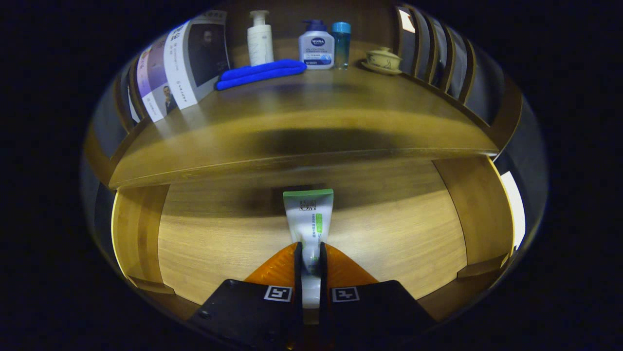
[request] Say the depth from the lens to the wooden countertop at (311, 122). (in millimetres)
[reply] It's 100 millimetres away.
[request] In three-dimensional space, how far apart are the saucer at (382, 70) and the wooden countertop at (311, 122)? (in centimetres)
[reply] Roughly 26.9 centimetres in a straight line.
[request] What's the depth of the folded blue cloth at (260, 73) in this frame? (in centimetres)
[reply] Somewhere near 16.5 centimetres.
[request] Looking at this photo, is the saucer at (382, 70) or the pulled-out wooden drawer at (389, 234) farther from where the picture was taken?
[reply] That's the saucer.
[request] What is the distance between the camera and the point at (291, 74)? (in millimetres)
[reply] Approximately 180 millimetres.
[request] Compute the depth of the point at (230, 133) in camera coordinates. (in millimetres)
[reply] That's 95 millimetres.
